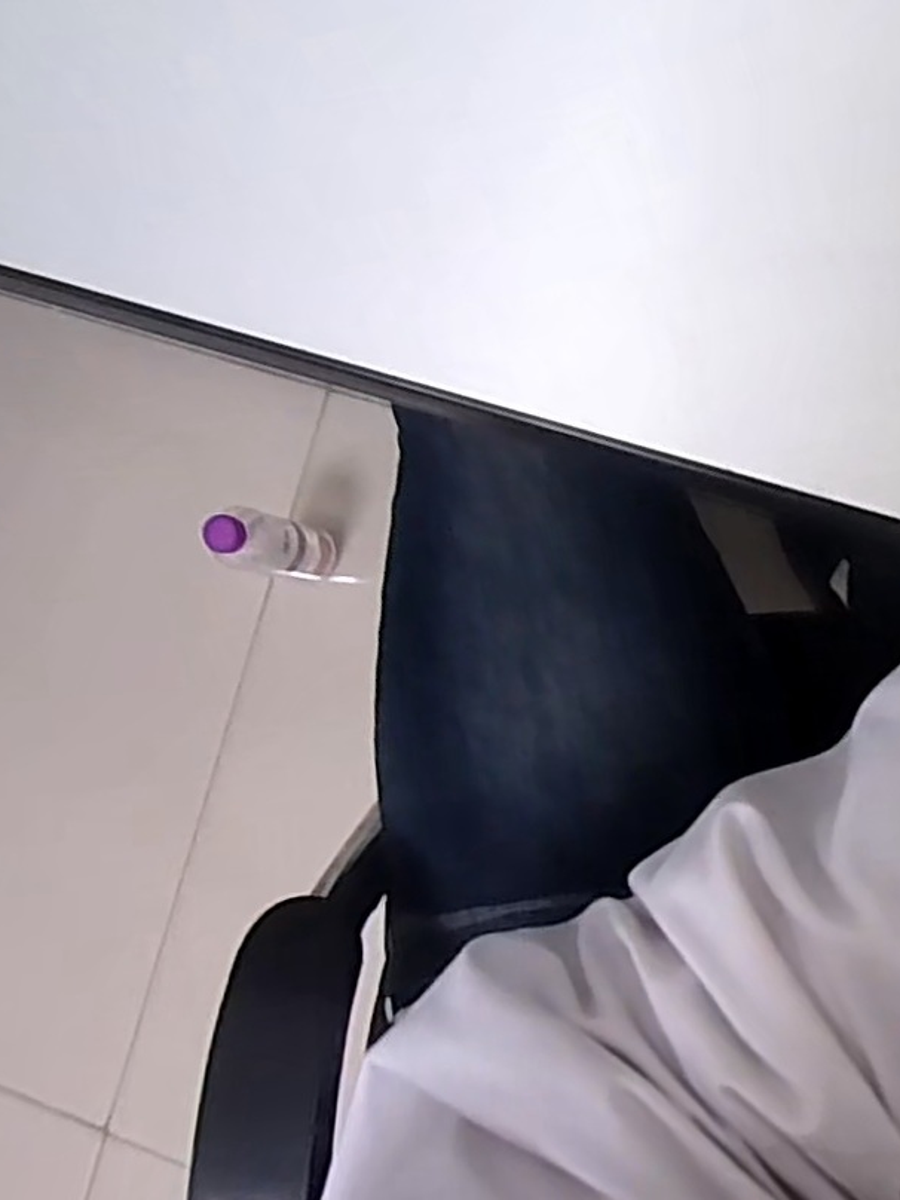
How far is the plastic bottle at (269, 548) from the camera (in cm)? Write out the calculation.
Opposite edges: (201, 526), (338, 561)
True span ~ 12.8 cm
Span in pixels = sqrt((338 - 201)**2 + (561 - 526)**2) = 141 px
Focal length ~ 980 px
Depth = focal length * true span / span in pixels = 980 * 12.8 / 141 = 89.0 cm
